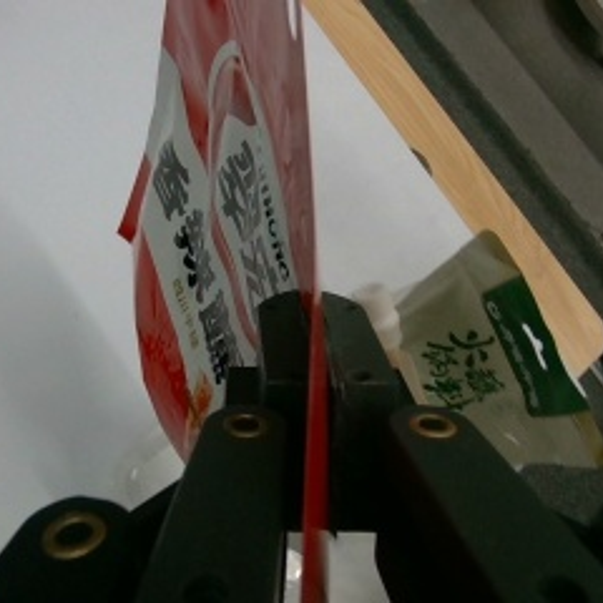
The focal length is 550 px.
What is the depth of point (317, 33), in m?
0.51
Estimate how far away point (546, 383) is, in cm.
27.8
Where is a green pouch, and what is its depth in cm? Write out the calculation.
Location: (483, 365)
Endpoints: (435, 271), (536, 462)
Size in the image = √((536 - 435)² + (462 - 271)²) = 216 px
True size ≈ 12.4 cm
Depth = focal length × true size / size in the image = 550 × 12.4 / 216 = 31.6 cm
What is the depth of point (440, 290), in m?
0.33
